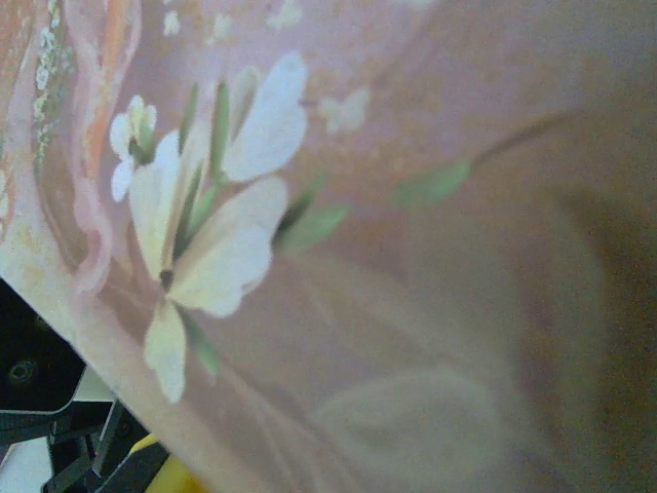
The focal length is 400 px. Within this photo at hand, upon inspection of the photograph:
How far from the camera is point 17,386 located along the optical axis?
123 millimetres

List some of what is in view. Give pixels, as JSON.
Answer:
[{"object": "white flower", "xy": [205, 236]}]

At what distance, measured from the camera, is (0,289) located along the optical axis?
118 mm

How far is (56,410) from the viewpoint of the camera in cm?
13.5

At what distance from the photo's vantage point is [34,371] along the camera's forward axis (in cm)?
12.6

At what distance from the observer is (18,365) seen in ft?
0.400
